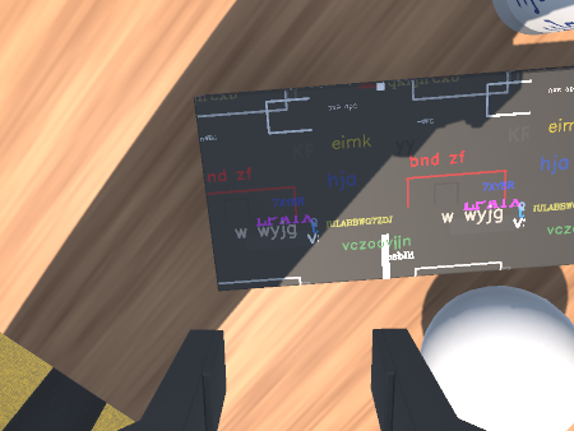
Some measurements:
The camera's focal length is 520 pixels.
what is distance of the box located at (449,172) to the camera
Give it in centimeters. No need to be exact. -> 22
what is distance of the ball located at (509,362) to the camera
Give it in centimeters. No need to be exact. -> 21
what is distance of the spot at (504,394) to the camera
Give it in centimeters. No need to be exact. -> 21
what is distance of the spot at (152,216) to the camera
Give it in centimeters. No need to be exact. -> 27
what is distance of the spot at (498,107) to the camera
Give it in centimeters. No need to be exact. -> 22
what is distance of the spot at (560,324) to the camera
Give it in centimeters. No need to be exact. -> 22
